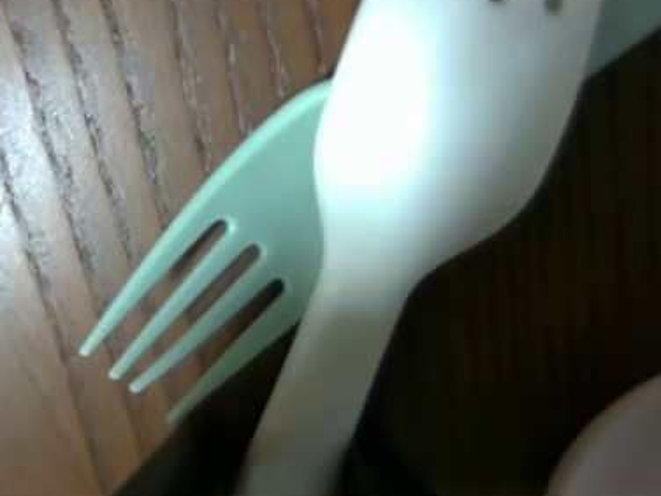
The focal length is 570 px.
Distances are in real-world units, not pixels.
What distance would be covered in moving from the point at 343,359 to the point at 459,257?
0.075 feet

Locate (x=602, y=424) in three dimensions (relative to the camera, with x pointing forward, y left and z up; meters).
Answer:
(0.097, -0.044, -0.029)

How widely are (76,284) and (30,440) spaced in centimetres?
3.1

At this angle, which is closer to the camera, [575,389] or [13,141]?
[13,141]

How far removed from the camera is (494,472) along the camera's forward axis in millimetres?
101

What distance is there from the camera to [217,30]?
2.82 inches

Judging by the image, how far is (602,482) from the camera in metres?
0.099

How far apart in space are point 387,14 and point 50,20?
0.042m

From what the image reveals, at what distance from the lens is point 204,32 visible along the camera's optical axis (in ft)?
0.235

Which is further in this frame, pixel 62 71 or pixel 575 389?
pixel 575 389

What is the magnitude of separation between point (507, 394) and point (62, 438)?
0.241ft

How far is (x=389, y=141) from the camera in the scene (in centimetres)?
7.1

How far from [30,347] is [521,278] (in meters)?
0.076

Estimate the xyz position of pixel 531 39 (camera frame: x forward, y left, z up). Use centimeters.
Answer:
(6.9, -2.3, 2.4)

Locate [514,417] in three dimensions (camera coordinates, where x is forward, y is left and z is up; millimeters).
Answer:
(97, -30, -28)

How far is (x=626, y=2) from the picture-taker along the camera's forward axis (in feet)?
0.244

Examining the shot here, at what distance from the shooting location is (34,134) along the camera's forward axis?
0.074 meters

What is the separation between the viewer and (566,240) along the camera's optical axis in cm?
8.6

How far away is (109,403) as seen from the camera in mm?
89
